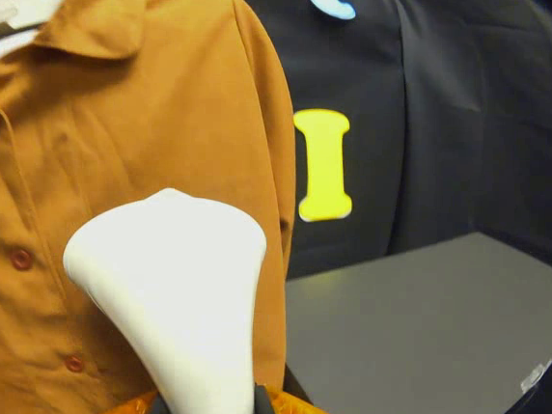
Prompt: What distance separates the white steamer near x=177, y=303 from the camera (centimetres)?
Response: Estimated at 11.7 centimetres.

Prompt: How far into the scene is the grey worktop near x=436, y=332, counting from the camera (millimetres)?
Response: 289 millimetres from the camera.

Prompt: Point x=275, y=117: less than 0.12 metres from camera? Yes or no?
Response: no

